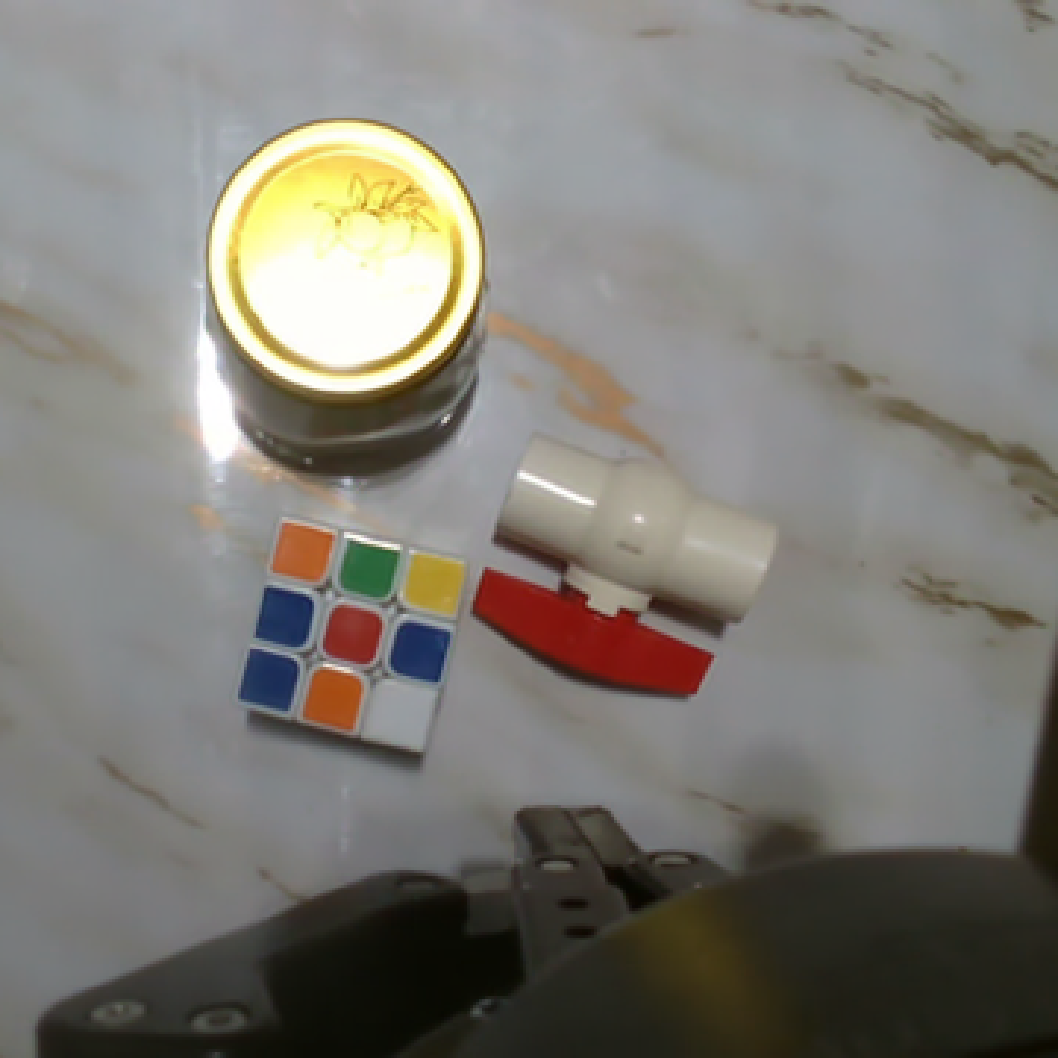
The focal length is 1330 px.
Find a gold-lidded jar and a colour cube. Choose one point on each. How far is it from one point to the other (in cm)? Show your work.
Gold-lidded jar: at (342, 224), depth ~ 33.5 cm
Colour cube: at (362, 598), depth ~ 36.2 cm
Difference in the image plane ~ 9.6 cm
Depth difference = 36.2 - 33.5 = 2.7 cm
Total distance = sqrt(difference in the image plane**2 + depth difference**2) = sqrt(9.6**2 + 2.7**2) = 10.0 cm
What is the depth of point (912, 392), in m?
0.419
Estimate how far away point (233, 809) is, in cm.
41.4
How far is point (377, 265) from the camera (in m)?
0.336
